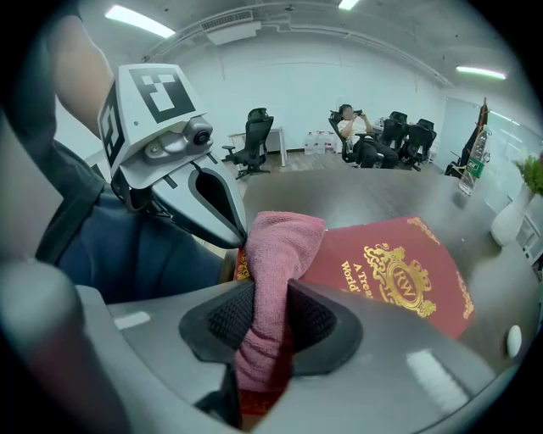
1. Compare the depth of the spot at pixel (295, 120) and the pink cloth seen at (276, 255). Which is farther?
spot at pixel (295, 120)
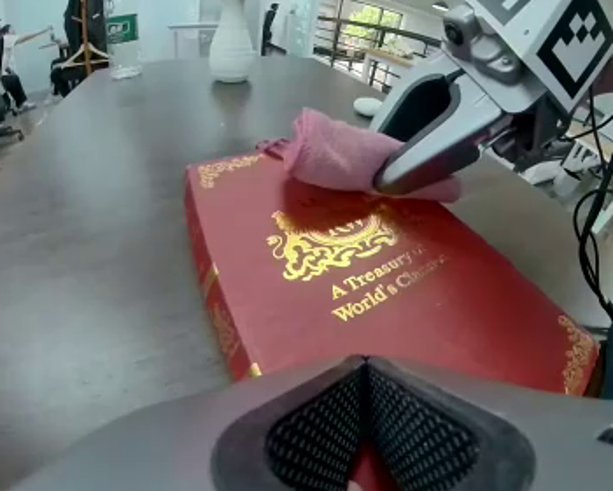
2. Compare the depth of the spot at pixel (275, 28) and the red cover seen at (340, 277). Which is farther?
spot at pixel (275, 28)
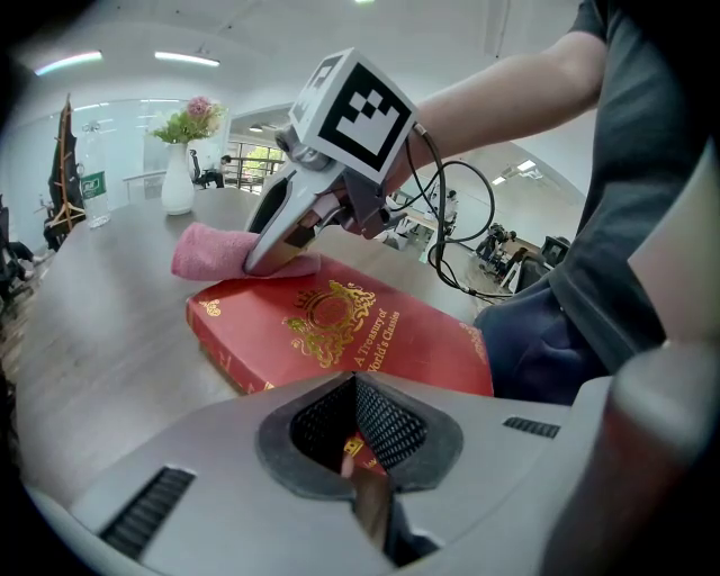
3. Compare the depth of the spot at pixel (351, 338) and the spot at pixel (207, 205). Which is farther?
spot at pixel (207, 205)
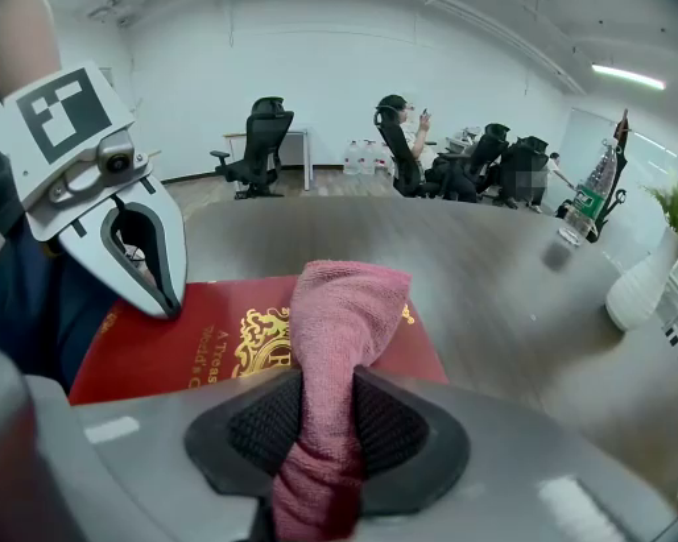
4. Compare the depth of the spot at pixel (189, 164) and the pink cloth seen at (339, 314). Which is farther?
spot at pixel (189, 164)
